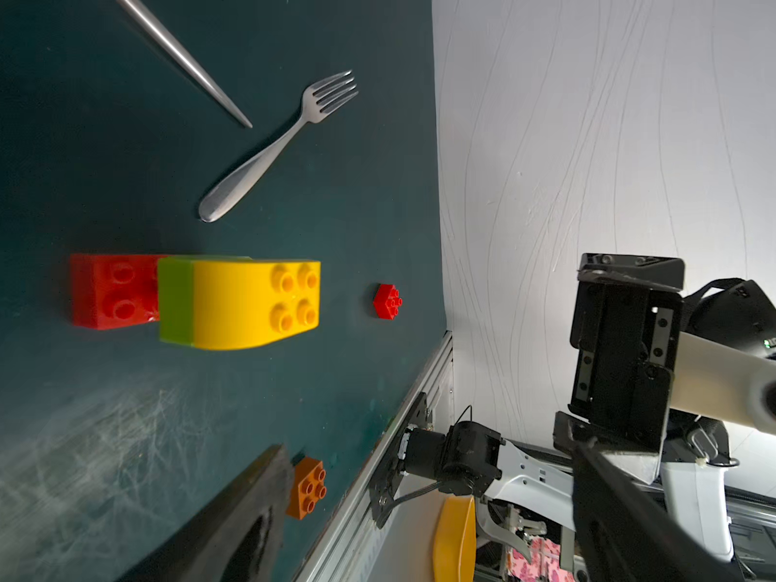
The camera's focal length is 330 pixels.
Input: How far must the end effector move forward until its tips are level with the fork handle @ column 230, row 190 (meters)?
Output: 0.157 m
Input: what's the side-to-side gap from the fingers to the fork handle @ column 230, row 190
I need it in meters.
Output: Left: 0.135 m
